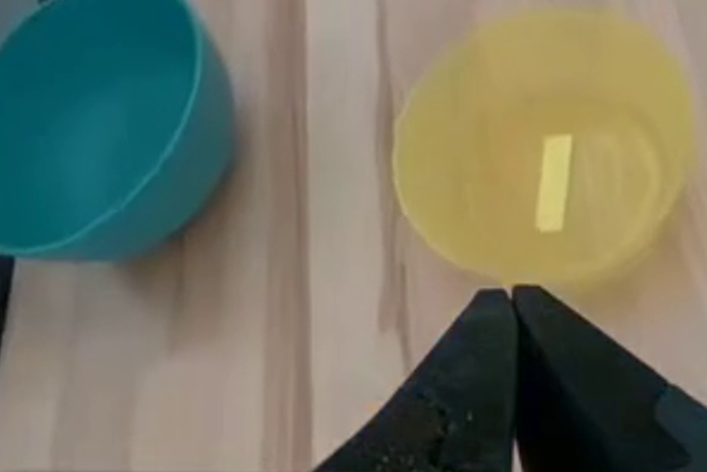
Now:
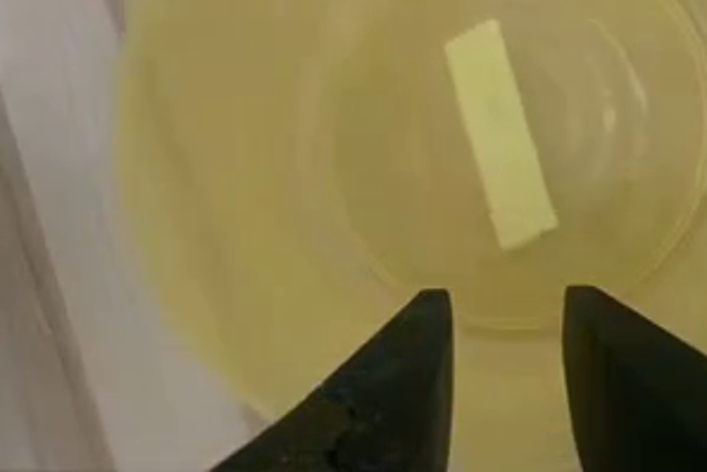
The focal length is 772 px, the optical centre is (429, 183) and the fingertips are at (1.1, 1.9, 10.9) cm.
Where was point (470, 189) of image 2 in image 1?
[530, 201]
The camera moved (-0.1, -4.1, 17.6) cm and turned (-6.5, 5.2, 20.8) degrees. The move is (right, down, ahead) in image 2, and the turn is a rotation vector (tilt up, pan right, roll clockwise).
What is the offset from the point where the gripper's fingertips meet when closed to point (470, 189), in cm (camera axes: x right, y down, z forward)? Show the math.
In image 1: (530, 201)
Lens distortion: small
Without the rotation = (530, 201) rotated by (6.5, -5.2, -20.8) degrees = (445, 91)
Parallax in y = 91 - 189 = -98 px
Pixels from centre = 91 - 183 = -92 px
Depth = (focal length * move down - pixels from centre * move ahead) / parallax = (772 * (-4.1) - (-92) * 17.6) / (-98) = (-3165.2 - (-1619.2)) / (-98) = -1546 / (-98) = 15.8 cm
Right of the camera = (x - centre x) * depth / focal length = (470 - 429) * 15.8 / 772 = 0.8 cm
Down from the camera = (y - centre y) * depth / focal length = (189 - 183) * 15.8 / 772 = 0.1 cm
Offset = (right, down, depth) - fingertips = (0.8, 0.1, 15.8) - (1.1, 1.9, 10.9) = (-0.3, -1.8, 4.9) cm
If I closed now, would that point be between the fingertips? no
